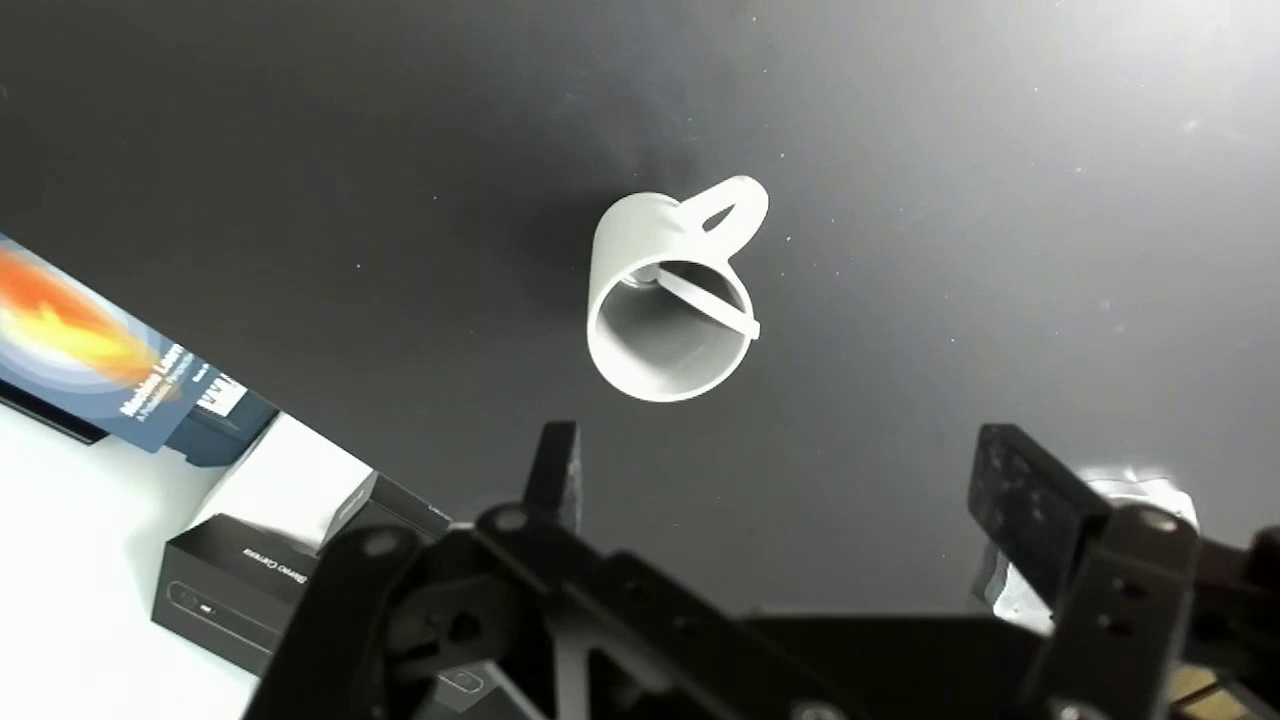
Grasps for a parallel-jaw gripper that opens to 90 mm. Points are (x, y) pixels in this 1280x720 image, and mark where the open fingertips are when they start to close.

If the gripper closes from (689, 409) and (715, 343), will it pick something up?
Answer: No

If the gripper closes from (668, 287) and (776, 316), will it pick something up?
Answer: Yes

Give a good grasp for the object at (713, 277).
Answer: [[594, 243], [757, 279]]

